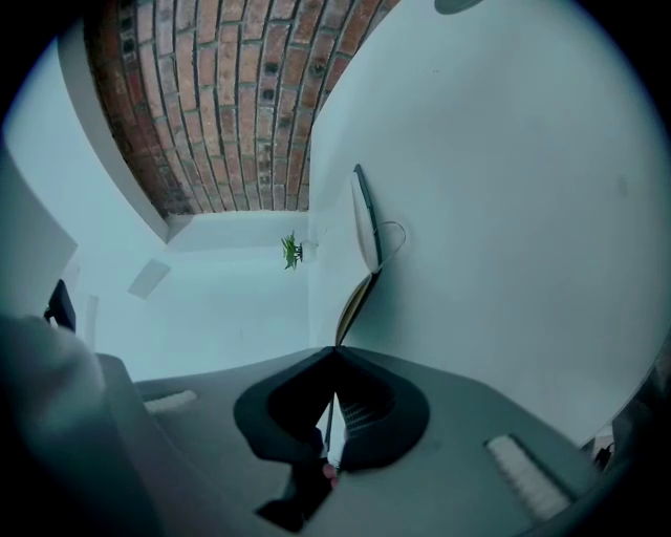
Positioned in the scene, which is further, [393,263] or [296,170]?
[296,170]

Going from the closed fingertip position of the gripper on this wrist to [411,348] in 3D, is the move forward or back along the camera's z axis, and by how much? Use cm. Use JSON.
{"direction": "forward", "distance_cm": 2.2}

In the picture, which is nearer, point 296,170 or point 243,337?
point 296,170

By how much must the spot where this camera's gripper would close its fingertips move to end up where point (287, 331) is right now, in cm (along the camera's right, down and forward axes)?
(-21.9, 25.3, 58.9)

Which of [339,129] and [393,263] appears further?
[339,129]

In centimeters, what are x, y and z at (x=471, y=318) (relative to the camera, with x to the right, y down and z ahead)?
(8.8, 3.4, 8.3)

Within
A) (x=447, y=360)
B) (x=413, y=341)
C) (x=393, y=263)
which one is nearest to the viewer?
(x=447, y=360)

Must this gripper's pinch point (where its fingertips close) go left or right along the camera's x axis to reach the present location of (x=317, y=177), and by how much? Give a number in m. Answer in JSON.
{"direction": "left", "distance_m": 0.042}

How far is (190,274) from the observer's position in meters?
0.65

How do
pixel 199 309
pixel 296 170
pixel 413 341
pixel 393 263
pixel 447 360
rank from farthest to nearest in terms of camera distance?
pixel 199 309 → pixel 296 170 → pixel 393 263 → pixel 413 341 → pixel 447 360

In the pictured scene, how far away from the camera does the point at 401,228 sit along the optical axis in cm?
13.8

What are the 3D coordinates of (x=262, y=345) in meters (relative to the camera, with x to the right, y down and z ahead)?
(-0.335, 0.360, 0.643)

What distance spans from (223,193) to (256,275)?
41.2 cm

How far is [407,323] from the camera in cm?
13.5

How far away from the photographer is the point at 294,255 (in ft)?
1.27

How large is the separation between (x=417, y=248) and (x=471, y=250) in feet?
0.15

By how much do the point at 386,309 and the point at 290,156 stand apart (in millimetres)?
598

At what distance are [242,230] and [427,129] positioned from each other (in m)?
0.77

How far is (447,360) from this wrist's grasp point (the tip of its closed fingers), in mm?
95

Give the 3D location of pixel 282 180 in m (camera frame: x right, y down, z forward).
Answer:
(-0.220, -0.353, 0.588)

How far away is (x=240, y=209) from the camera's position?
67.6cm

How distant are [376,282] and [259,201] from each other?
27.85 inches

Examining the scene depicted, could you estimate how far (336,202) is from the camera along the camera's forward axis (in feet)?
0.87

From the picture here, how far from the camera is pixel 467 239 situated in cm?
8.4

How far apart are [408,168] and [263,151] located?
0.56 metres

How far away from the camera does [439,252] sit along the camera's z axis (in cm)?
10.4

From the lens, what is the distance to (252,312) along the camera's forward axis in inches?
26.88
